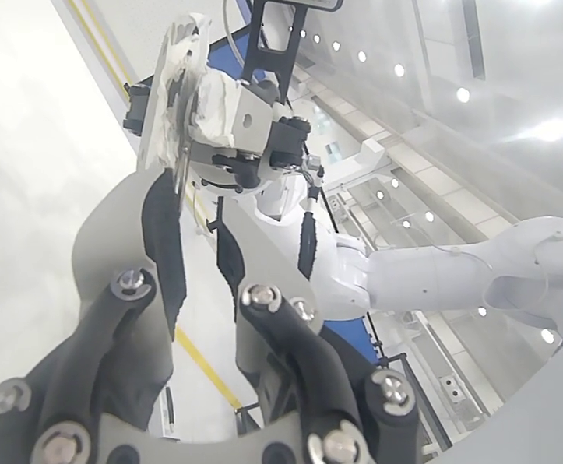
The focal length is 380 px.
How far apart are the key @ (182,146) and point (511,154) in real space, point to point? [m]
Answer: Approx. 6.248 meters.
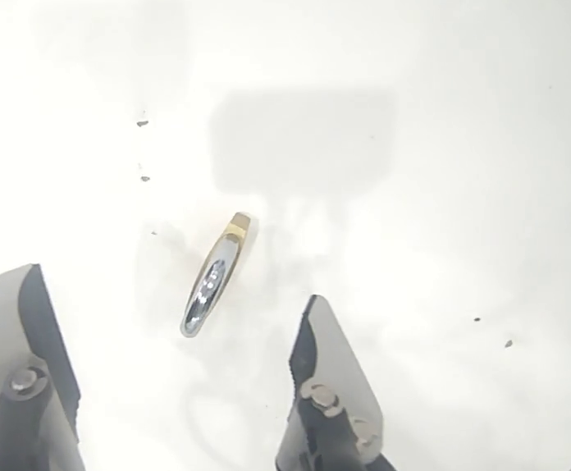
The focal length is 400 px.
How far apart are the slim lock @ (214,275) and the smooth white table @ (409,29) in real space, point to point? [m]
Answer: Approx. 0.116 meters.
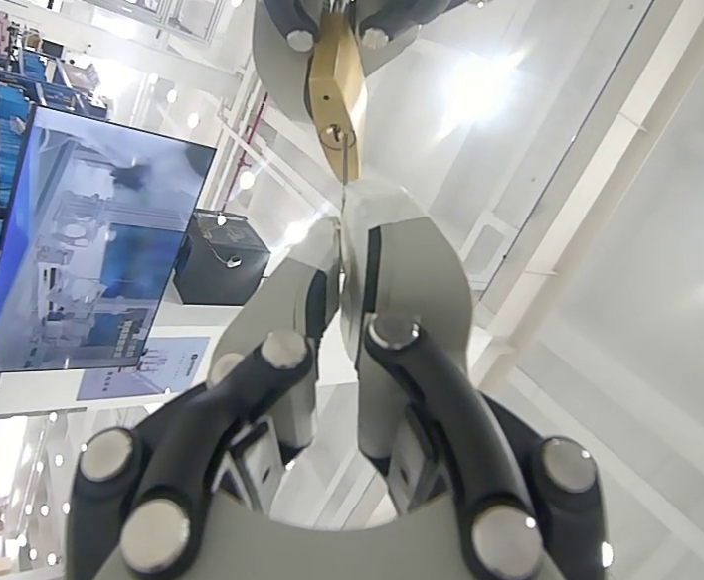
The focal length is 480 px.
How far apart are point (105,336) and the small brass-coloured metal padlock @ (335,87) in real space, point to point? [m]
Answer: Approx. 2.701 meters.
